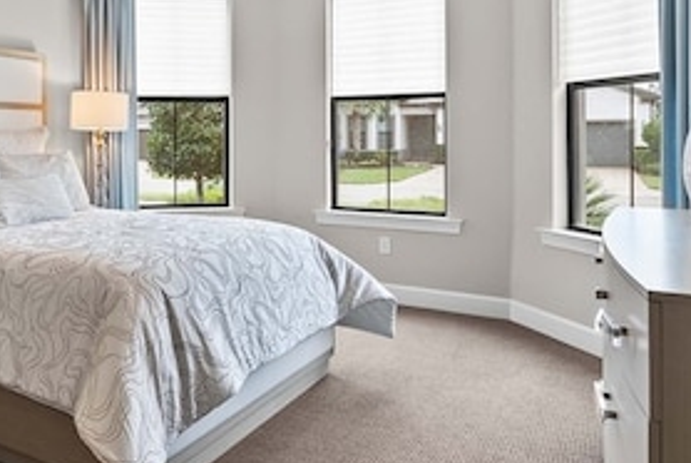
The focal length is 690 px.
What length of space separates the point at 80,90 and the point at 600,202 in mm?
3396

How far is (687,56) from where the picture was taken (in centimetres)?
330

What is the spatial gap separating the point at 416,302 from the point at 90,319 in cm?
336

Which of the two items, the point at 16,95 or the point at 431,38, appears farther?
the point at 431,38

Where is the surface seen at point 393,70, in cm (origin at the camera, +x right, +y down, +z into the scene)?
(31, -118, 516)

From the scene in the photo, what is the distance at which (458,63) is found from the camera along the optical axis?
4968 millimetres

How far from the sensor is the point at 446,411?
339 cm

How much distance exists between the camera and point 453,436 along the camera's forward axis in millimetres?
3131

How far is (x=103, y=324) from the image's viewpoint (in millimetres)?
2158

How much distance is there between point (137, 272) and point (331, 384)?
62.7 inches

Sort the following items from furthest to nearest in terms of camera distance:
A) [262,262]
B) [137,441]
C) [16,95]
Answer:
1. [16,95]
2. [262,262]
3. [137,441]

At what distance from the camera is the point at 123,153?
15.8ft

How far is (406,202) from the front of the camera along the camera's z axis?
5328 mm

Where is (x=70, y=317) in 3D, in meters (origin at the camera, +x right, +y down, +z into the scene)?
(-0.91, 0.29, 2.21)

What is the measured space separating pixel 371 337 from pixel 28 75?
277cm

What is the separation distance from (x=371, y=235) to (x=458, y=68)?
1.35 meters

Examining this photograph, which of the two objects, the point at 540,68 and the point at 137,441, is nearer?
the point at 137,441

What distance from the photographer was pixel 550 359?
4.24 metres

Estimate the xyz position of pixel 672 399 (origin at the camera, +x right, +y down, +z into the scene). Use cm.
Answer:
(57, 29, 148)

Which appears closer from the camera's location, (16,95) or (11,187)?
(11,187)

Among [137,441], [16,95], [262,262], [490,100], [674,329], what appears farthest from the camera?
[490,100]

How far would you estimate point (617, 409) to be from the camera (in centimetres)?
197

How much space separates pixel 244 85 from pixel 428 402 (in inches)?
114
